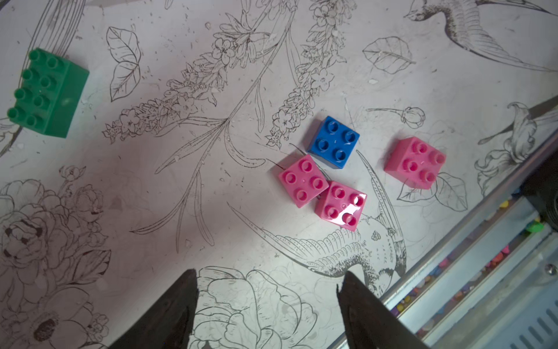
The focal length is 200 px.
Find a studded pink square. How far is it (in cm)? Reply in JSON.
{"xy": [340, 206], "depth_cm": 17.1}
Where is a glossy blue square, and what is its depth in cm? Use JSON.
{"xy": [334, 142], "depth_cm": 16.6}
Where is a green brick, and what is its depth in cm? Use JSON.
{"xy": [47, 95], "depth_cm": 16.3}
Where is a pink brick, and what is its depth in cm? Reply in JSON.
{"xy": [415, 163], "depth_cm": 16.2}
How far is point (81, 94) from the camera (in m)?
0.183
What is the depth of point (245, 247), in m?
0.182
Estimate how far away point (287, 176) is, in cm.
16.5
